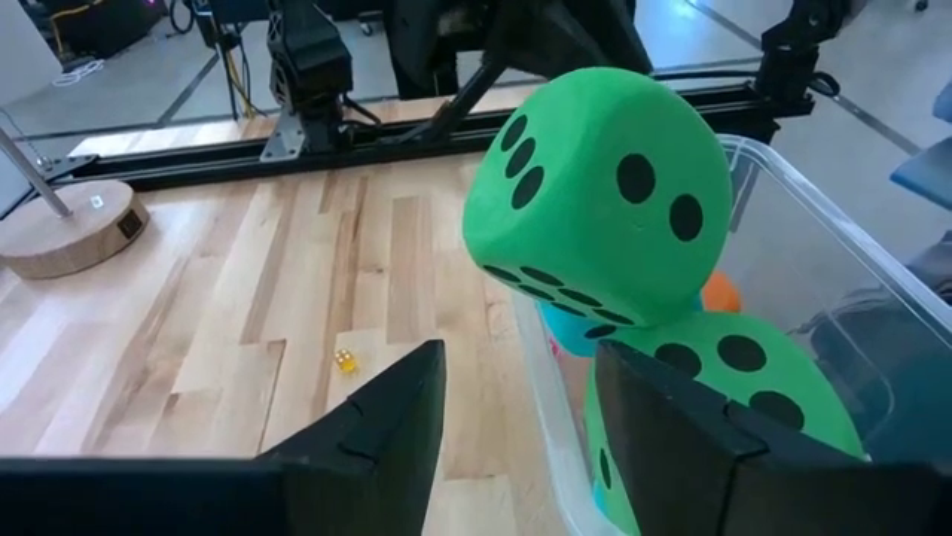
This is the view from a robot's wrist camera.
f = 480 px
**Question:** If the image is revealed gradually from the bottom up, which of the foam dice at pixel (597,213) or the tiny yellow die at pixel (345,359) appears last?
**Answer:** the foam dice

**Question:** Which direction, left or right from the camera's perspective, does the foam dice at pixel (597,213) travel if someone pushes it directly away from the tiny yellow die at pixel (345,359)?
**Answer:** right

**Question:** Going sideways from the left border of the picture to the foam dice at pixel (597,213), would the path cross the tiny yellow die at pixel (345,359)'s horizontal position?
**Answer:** yes

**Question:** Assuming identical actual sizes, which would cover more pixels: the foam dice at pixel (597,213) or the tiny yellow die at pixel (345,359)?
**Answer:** the foam dice

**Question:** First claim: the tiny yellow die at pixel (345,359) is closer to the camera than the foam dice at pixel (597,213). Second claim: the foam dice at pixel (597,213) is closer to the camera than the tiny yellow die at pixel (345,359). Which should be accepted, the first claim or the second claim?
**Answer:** the second claim

